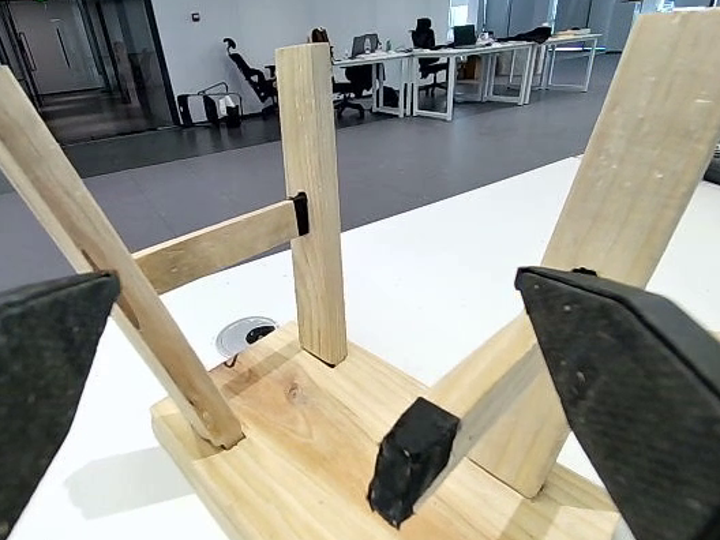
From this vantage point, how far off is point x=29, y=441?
approx. 6.5 cm
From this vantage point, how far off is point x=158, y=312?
approx. 20.1 cm
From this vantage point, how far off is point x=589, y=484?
approx. 21.9 cm
